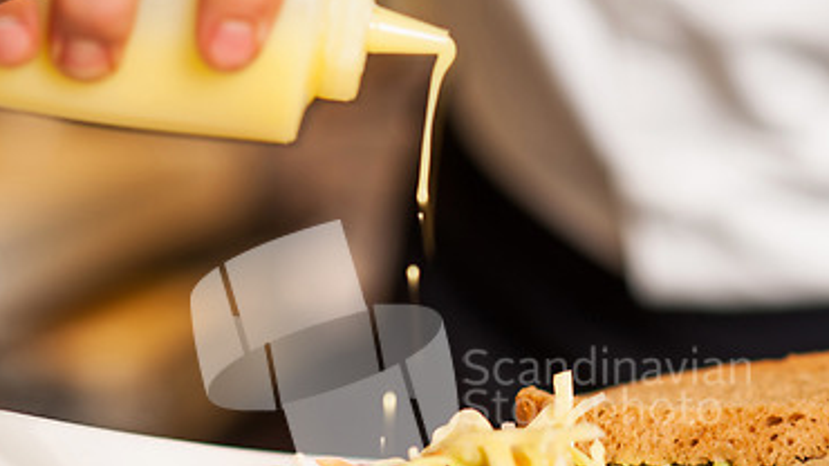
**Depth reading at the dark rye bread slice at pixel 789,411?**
42.7 cm

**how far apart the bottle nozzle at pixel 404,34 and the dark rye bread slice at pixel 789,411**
13.5 cm

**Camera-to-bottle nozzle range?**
39.5 cm

